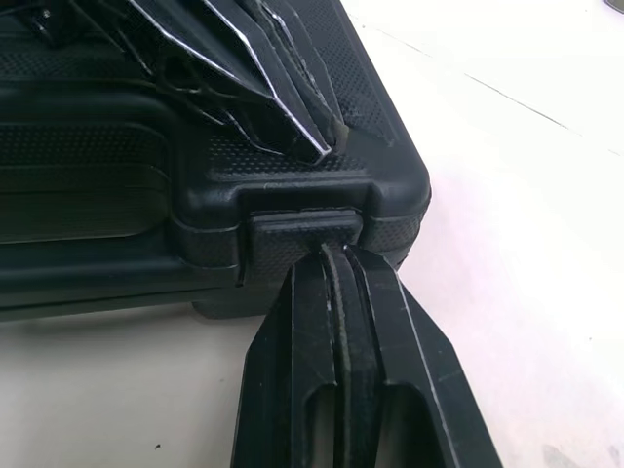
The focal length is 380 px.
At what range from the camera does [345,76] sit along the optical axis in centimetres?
11.6

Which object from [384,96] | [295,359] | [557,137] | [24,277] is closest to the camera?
[295,359]

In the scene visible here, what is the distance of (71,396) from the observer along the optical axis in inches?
4.17

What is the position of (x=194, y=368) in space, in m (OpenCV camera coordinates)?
(-0.035, 0.041, 0.114)

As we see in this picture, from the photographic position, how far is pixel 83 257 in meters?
0.088

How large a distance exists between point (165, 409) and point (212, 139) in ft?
0.252

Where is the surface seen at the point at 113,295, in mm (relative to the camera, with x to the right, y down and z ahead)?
(-49, 16, 93)

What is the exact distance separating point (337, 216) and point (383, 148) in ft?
0.074

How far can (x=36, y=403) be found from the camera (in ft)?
0.341

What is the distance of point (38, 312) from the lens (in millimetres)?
93

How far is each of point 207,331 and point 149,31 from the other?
0.277 ft

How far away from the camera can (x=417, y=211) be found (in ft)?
0.320

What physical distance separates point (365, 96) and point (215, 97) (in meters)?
0.047

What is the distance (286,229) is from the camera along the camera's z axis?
89mm

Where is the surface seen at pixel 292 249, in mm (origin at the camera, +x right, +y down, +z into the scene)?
(-5, 4, 93)

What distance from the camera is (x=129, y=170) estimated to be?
100mm

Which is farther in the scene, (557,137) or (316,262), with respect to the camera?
(557,137)

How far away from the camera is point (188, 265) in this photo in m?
0.092

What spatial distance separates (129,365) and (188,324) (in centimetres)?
2.0

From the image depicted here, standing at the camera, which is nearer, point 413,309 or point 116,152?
point 413,309

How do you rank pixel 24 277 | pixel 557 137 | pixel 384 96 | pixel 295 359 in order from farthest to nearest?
pixel 557 137 → pixel 384 96 → pixel 24 277 → pixel 295 359

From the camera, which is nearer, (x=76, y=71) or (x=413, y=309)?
(x=413, y=309)
